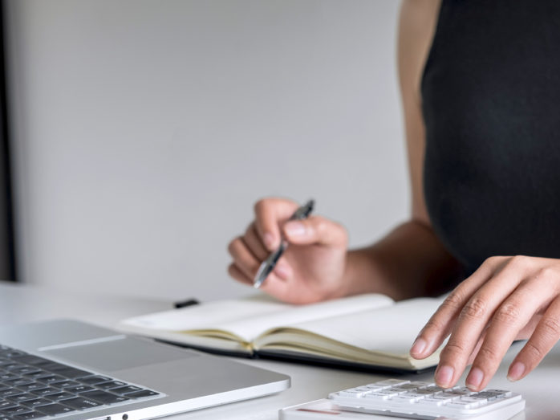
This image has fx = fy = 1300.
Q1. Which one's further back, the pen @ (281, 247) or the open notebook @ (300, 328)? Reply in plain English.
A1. The more distant is the pen.

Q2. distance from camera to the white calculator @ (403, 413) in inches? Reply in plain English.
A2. I'd say 30.3 inches.

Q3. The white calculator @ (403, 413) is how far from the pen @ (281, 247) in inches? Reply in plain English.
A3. 18.5 inches

